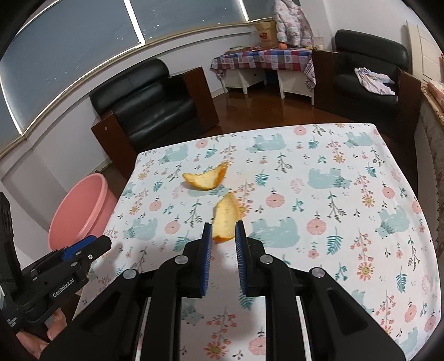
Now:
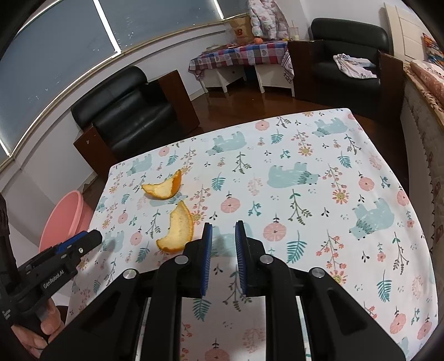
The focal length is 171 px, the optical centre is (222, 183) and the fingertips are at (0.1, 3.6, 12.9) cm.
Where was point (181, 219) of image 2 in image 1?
[228, 210]
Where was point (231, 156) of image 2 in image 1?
[272, 155]
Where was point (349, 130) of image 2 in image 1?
[375, 144]
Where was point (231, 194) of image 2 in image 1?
[276, 190]
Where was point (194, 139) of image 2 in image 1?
[234, 135]
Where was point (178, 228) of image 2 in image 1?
[223, 218]
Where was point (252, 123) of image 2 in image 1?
[290, 127]
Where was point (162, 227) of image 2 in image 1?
[204, 217]
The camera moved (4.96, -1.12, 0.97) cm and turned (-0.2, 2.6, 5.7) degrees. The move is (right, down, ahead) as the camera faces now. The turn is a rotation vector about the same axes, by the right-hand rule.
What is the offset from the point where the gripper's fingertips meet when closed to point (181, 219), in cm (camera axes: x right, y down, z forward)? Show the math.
Match in image 1: (228, 210)
Lens distortion: small
Without the rotation = (228, 210) rotated by (0.2, -2.6, -5.7) degrees = (223, 209)
Shift in x = 223 − 181 = 42 px
Pixels from centre = 223 − 222 = 1 px
Depth = (focal length × move right − pixels from centre × move ahead) ÷ shift = (171 × 4.96 − 1 × 0.97) ÷ 42 = (848.16 − 0.97) ÷ 42 = 847.19 ÷ 42 = 20.2 cm
Right of the camera ≈ -5.0 cm
Down from the camera ≈ 4.5 cm
Offset = (right, down, depth) − fingertips = (-5.0, 4.5, 20.2) − (0.1, 3.6, 12.9) = (-5.1, 0.9, 7.3) cm
Would the fingertips close on that exact spot? no
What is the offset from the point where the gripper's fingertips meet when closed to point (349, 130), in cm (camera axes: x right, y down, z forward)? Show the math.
Match in image 1: (375, 144)
Lens distortion: too large to triangulate
Depth by eye ≈ 20.9 cm
Right of the camera ≈ 20.3 cm
Down from the camera ≈ -8.4 cm
Offset = (right, down, depth) − fingertips = (20.3, -8.4, 20.9) − (0.1, 3.6, 12.9) = (20.2, -12.0, 8.0) cm
Would the fingertips close on that exact spot? no
